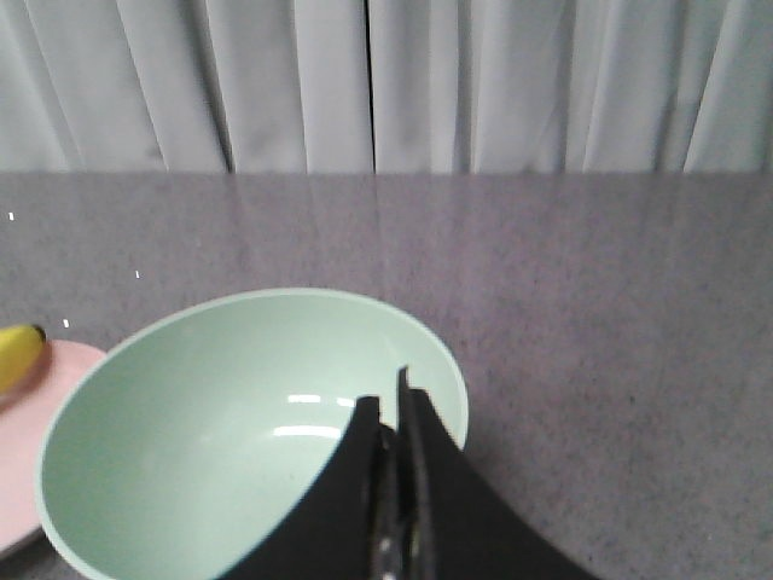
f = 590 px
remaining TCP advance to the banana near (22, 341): 28 cm
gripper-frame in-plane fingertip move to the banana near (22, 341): left by 26 cm; down by 12 cm
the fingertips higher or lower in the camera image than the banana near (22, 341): lower
